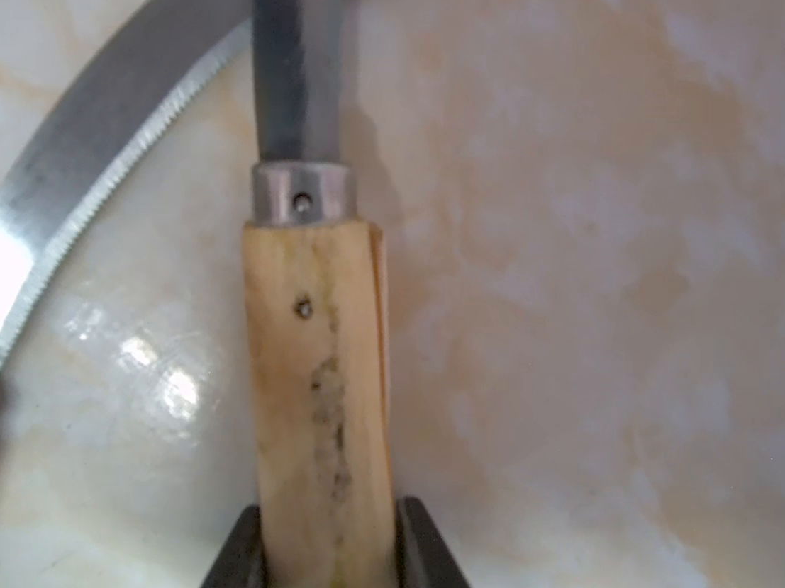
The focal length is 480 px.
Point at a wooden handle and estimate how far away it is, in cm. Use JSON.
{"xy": [310, 564], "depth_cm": 7.7}
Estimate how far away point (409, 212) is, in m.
0.09
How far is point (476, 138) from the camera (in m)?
0.08
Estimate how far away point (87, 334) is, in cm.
8.8
